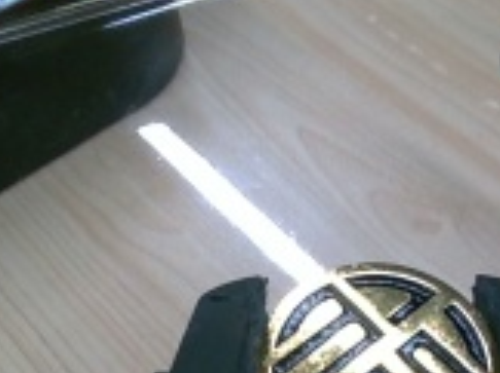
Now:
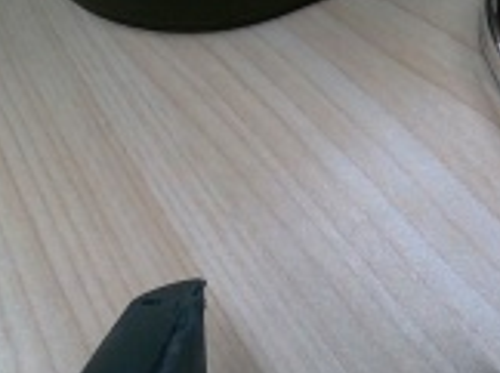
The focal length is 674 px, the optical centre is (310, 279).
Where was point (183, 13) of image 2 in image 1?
out of view
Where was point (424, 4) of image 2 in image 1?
out of view
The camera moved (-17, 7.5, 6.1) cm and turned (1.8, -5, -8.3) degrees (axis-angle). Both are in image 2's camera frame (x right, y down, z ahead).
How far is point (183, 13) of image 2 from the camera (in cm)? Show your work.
In image 1: out of view, so can't triangulate
Estimated depth ≈ 15.1 cm
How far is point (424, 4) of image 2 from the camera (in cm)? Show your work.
In image 1: out of view, so can't triangulate
Estimated depth ≈ 16.0 cm
